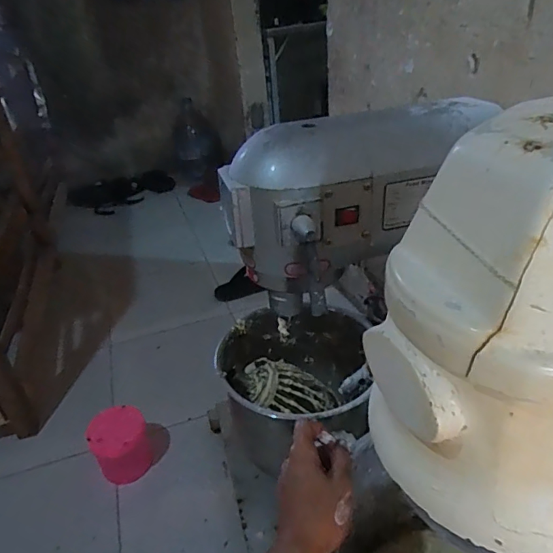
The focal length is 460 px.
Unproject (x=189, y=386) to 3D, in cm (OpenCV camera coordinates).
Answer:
(-28.7, 35.9, 149.8)

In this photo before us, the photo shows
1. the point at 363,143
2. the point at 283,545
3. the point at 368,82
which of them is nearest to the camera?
the point at 283,545

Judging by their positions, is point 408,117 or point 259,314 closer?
point 408,117

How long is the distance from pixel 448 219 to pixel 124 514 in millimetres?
956

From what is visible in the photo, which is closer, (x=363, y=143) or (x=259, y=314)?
(x=363, y=143)

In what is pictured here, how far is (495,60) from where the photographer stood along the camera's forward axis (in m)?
0.762

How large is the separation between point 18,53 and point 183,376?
78.00 inches

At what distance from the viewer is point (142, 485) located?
100.1cm

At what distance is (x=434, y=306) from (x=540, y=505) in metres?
0.125

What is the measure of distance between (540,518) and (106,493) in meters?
0.946

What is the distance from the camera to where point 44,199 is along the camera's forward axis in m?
2.467

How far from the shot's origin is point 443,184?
0.278 meters

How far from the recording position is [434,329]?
0.256 metres

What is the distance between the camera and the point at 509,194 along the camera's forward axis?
9.20 inches

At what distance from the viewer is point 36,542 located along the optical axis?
933mm

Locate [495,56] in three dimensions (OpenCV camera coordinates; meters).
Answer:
(0.355, -0.358, 0.759)

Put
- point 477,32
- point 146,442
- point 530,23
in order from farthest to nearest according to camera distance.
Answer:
point 146,442, point 477,32, point 530,23

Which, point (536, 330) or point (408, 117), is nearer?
point (536, 330)

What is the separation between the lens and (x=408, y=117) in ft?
2.025

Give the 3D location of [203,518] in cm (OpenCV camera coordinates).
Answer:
(-14.5, 47.4, 91.3)

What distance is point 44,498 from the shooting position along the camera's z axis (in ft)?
3.305

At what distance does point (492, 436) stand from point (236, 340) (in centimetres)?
65.0
